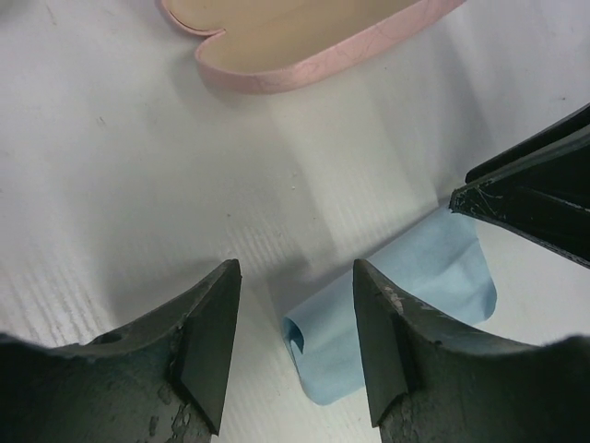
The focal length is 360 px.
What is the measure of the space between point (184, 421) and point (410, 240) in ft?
0.502

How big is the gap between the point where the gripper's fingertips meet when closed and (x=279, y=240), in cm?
2.3

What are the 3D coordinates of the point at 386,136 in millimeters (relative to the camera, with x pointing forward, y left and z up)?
(200, -48, 47)

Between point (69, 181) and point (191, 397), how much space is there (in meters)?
0.100

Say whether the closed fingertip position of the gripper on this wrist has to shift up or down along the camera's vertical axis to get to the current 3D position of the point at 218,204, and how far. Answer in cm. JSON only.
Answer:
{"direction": "up", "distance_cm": 2.6}

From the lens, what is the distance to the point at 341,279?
0.180 meters

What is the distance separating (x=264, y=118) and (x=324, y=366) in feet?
0.400

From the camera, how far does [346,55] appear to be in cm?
13.3

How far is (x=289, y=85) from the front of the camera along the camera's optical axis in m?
0.126

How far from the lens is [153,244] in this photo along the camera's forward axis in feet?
0.478

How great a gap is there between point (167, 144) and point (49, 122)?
42mm

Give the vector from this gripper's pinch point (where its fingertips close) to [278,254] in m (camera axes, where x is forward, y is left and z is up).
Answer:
(0.018, 0.008, 0.004)

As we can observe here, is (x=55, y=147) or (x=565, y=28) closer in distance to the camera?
(x=55, y=147)

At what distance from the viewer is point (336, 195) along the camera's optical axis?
0.183 m

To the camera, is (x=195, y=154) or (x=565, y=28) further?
(x=565, y=28)

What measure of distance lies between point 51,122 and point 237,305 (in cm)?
9.9

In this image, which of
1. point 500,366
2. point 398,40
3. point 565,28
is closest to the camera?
point 500,366

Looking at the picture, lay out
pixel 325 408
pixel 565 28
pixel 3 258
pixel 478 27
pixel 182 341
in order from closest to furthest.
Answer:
pixel 182 341
pixel 3 258
pixel 325 408
pixel 478 27
pixel 565 28

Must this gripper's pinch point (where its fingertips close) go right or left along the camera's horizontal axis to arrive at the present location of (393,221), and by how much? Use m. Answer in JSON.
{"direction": "right", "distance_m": 0.053}

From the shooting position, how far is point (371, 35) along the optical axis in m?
0.136

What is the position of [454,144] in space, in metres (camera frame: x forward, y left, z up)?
(0.221, -0.095, 0.047)

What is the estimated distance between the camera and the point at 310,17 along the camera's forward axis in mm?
177

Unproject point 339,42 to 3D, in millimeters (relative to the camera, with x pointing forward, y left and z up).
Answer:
(129, -14, 64)

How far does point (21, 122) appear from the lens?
13.1cm

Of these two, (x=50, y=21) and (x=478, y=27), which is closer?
(x=50, y=21)

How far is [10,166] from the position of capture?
12.8 cm

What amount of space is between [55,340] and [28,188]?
5.6 centimetres
